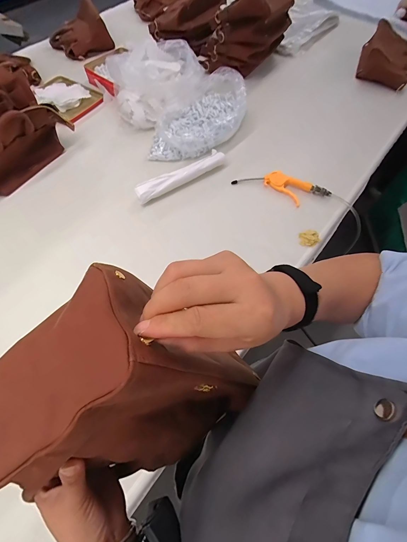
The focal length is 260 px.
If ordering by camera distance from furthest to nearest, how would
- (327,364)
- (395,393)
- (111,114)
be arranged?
(111,114), (327,364), (395,393)

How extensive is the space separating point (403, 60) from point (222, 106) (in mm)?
820

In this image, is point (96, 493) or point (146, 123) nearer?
point (96, 493)

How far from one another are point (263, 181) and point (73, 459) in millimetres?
773

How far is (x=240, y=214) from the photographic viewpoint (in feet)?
2.69

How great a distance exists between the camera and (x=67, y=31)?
116.8 cm

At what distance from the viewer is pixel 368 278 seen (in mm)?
298

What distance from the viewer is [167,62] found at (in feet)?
2.93

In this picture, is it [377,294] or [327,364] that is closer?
[327,364]

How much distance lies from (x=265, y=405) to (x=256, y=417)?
1.4cm

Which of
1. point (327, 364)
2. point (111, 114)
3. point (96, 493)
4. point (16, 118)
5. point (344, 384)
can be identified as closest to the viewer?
point (344, 384)

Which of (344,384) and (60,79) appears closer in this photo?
(344,384)

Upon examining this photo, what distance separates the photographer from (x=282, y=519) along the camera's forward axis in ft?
0.56

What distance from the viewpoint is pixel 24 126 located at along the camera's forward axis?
2.360 feet

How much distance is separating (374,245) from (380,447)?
5.307 ft

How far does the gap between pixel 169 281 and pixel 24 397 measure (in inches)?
4.95

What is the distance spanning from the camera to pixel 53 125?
0.84 metres

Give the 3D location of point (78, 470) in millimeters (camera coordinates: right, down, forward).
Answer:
(-112, 180, 236)

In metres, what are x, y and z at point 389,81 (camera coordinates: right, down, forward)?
(0.727, -0.742, 1.026)

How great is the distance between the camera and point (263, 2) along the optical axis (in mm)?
862

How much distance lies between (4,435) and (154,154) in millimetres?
816

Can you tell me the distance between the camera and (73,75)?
104.8 centimetres

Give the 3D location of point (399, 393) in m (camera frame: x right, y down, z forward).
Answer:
(0.137, 0.086, 0.184)
